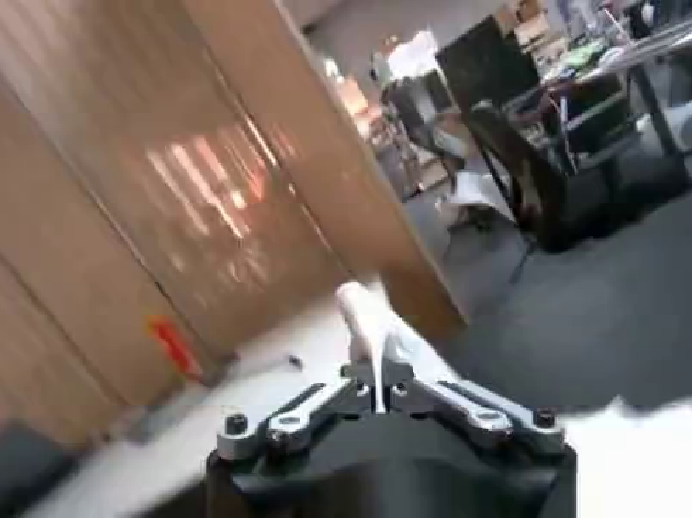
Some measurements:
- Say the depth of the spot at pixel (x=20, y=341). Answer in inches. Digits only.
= 63.7
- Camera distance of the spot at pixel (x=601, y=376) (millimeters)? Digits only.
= 439
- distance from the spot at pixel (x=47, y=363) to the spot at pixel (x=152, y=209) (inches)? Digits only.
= 29.3
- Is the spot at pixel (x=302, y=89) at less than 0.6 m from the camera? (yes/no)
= no
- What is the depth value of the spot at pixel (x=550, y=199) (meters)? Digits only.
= 1.666
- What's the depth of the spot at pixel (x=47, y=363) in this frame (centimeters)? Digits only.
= 163.6
